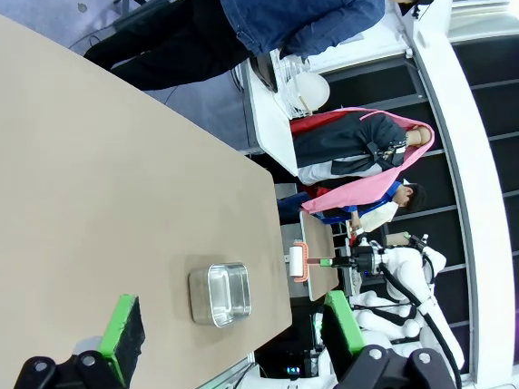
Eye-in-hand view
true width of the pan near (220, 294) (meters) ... 0.13
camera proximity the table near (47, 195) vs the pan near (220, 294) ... table
